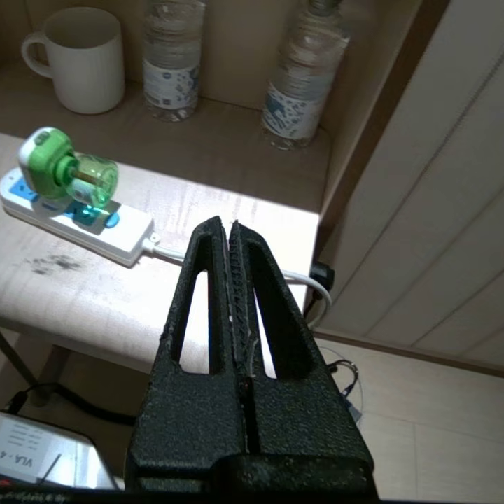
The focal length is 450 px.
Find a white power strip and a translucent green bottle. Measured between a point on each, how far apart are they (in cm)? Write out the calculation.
White power strip: at (113, 235), depth ≈ 44.7 cm
Translucent green bottle: at (64, 172), depth ≈ 41.1 cm
Gap in the image plane ≈ 6.8 cm
Depth gap = 44.7 - 41.1 = 3.6 cm
Distance = √(gap in the image plane² + depth gap²) = √(6.8² + 3.6²) = 7.7 cm
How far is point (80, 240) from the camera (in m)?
0.458
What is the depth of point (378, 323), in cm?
105.2
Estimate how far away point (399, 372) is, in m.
1.168
